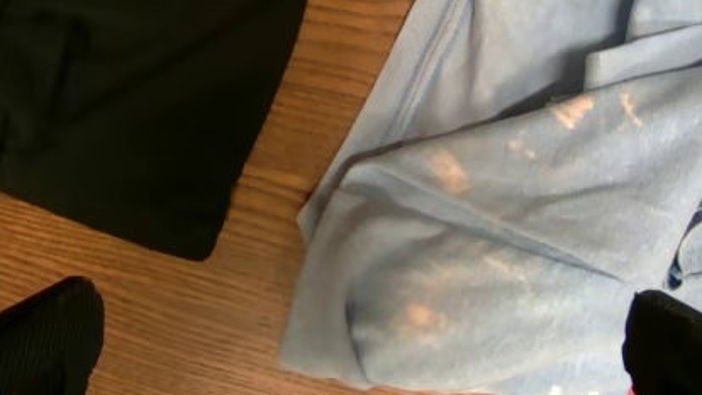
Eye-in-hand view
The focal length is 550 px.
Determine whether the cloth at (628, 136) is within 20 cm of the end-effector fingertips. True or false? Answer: true
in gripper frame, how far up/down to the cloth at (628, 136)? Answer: down: 2.0 cm
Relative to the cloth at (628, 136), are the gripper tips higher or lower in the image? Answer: lower
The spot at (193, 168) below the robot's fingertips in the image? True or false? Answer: false
